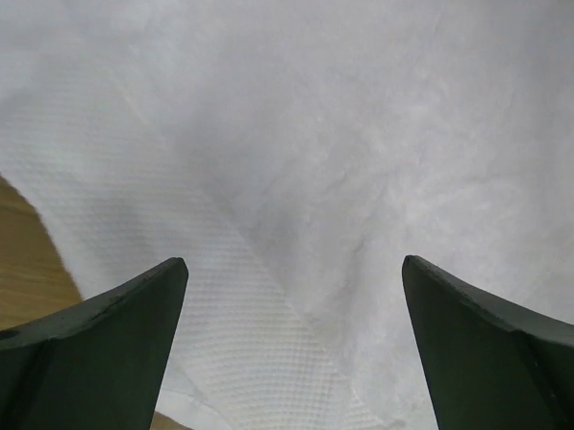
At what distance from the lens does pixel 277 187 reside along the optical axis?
0.24 m

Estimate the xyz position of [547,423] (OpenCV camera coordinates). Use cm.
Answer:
(4.7, 3.8, 6.5)

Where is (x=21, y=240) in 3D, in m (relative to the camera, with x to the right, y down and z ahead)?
(-0.150, 0.014, 0.212)

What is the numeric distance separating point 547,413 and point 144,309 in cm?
10.0

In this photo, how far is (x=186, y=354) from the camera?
8.63 inches

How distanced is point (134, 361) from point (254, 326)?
12.6cm

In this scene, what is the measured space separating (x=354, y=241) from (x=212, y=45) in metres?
0.15

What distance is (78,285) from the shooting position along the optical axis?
213 millimetres

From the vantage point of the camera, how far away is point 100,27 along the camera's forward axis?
222mm

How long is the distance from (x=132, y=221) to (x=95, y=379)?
148 mm

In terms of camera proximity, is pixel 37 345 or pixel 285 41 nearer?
pixel 37 345

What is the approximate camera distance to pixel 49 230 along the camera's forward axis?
0.21 m

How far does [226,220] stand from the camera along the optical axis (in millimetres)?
230

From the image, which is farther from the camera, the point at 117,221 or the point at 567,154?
the point at 567,154

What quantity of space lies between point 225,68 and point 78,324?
0.622 feet

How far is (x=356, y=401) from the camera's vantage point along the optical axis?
0.23m

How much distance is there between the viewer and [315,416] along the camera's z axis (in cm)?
22.8

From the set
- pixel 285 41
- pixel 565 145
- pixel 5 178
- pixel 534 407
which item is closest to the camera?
pixel 534 407

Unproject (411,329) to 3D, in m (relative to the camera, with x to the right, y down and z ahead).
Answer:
(0.082, 0.075, 0.243)

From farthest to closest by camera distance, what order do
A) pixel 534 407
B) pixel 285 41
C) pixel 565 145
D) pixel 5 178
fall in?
pixel 565 145
pixel 285 41
pixel 5 178
pixel 534 407

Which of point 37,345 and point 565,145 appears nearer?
point 37,345

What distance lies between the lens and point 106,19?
0.22 meters

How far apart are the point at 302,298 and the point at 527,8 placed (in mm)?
271
